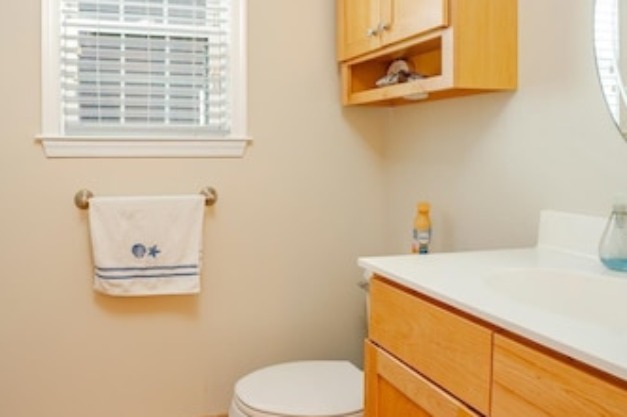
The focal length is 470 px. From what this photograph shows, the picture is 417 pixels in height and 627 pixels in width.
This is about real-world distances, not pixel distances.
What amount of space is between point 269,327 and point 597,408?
4.22ft

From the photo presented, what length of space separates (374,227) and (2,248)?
56.4 inches

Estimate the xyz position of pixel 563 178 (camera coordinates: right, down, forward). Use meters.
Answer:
(0.62, -0.09, 1.40)

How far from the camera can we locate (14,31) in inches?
54.1

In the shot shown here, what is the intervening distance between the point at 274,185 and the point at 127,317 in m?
0.74

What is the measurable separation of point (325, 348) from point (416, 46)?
120cm

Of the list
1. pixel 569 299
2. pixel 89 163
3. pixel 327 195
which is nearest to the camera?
pixel 569 299

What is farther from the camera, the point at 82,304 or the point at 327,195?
the point at 327,195

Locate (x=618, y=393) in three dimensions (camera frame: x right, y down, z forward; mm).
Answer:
(371, 229, 741)

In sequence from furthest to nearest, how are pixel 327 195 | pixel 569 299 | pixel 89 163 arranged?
1. pixel 327 195
2. pixel 89 163
3. pixel 569 299

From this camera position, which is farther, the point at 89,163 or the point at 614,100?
the point at 89,163

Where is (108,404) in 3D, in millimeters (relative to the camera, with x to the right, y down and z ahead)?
(-761, 718, 1696)

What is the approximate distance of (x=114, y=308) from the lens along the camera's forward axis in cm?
166

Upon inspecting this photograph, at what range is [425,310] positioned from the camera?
3.48 feet

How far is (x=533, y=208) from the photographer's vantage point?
4.87ft

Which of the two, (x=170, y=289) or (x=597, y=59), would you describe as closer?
(x=597, y=59)

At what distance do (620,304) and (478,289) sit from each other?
12.5 inches

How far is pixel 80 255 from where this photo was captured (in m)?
1.58

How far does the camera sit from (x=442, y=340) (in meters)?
1.02

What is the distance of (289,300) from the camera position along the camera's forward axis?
1.94m

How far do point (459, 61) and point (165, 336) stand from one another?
4.41 ft

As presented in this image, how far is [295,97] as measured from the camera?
72.6 inches

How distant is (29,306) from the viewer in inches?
60.1
